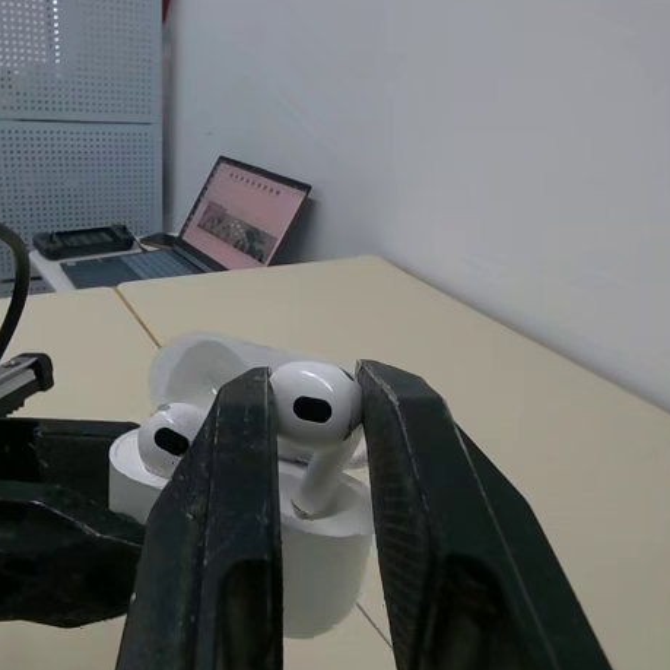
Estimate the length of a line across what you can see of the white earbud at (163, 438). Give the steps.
Real span ≈ 1.5 cm
Edge pixels: (146, 467), (185, 404)
Span in the image = √((185 - 146)² + (467 - 404)²) = 74 px
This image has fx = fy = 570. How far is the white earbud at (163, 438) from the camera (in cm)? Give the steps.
Distance from the camera = focal length × real span / span in the image = 570 × 1.5 / 74 = 11.6 cm
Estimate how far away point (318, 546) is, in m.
0.097
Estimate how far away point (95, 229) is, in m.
1.138
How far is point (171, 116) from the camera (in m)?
1.278
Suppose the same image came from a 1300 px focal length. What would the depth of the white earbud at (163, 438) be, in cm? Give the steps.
Distance from the camera = focal length × real span / span in the image = 1300 × 1.5 / 74 = 26.4 cm
